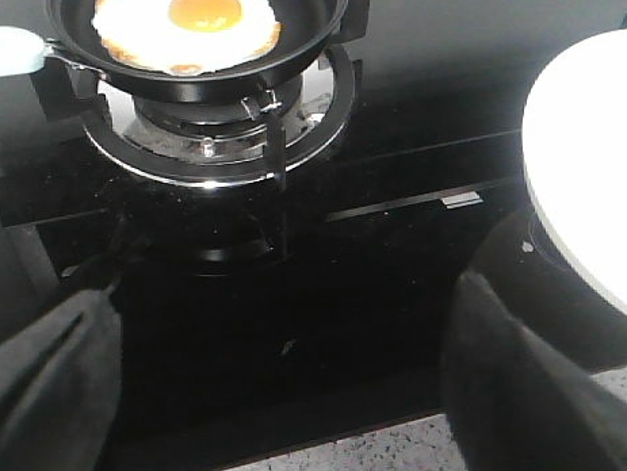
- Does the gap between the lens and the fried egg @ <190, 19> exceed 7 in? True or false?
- True
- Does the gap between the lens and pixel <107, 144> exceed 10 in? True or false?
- True
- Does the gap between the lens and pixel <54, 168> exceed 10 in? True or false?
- True
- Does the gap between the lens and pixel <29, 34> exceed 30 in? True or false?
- False
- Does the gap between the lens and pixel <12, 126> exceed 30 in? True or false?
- False
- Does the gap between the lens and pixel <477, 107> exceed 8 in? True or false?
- True
